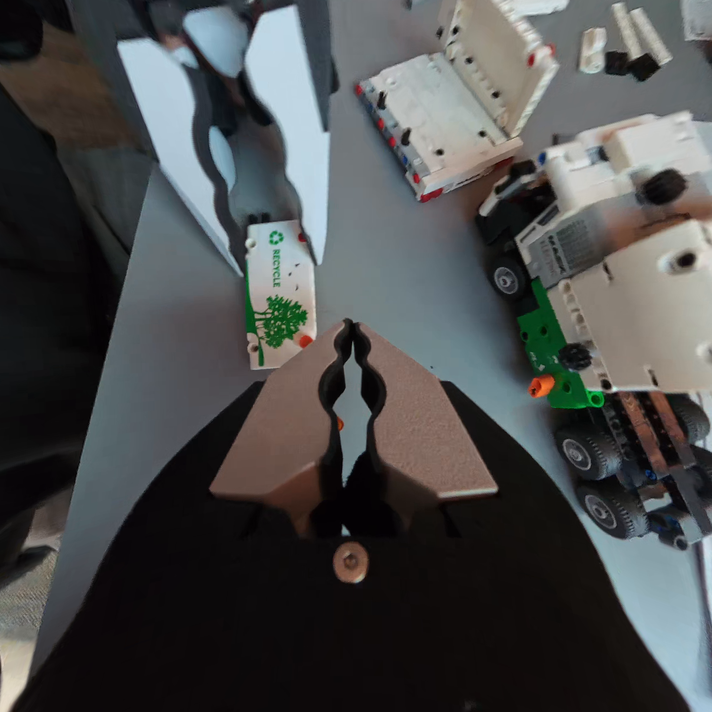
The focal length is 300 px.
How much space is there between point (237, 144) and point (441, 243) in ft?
0.495

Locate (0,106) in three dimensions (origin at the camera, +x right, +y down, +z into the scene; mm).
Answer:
(-247, -173, 207)

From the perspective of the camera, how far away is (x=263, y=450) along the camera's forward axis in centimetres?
7.3

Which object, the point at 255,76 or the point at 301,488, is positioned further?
the point at 255,76

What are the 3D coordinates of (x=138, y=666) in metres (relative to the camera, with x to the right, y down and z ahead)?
(-0.029, 0.041, 0.040)

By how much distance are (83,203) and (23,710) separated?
1.409ft

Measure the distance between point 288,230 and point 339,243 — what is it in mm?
33

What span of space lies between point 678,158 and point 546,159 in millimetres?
55

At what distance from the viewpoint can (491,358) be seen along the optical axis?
0.191 meters

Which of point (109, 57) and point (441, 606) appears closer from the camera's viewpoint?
point (441, 606)

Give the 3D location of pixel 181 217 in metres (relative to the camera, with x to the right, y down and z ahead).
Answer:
(-0.111, -0.088, 0.191)

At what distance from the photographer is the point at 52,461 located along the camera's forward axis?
0.234m

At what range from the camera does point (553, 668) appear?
0.129ft

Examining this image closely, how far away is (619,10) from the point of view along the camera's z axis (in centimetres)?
22.7

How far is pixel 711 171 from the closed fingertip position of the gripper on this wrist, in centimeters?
28.5

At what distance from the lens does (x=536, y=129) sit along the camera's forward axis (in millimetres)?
214

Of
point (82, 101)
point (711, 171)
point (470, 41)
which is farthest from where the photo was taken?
point (82, 101)

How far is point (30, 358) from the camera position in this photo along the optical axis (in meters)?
0.206

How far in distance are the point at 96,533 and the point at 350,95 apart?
31.6 centimetres

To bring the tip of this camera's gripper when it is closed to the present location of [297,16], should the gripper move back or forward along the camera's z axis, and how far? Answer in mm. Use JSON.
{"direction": "back", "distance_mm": 35}

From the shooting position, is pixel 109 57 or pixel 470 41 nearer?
pixel 109 57

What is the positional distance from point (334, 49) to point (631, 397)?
29.4 cm

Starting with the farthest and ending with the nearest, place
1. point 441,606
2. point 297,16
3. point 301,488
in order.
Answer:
point 297,16
point 301,488
point 441,606

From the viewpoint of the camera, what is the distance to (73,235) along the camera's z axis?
0.255 metres

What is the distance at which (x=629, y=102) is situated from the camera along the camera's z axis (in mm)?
221

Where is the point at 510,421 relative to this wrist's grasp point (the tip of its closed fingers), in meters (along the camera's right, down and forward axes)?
(0.097, 0.056, 0.034)

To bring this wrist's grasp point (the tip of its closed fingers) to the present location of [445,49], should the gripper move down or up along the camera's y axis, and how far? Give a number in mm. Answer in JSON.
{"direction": "up", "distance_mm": 195}
